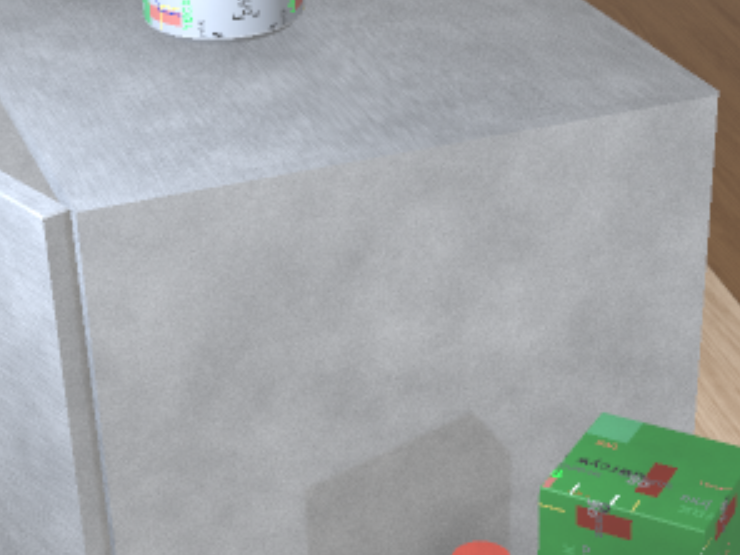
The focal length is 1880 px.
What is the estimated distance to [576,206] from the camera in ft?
2.937

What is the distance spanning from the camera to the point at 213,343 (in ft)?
2.804

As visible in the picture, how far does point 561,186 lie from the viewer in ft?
2.911

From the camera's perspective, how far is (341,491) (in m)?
0.917

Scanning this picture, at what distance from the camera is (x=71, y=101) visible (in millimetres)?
914

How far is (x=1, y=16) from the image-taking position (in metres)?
1.025

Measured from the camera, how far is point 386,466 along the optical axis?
92.1 cm
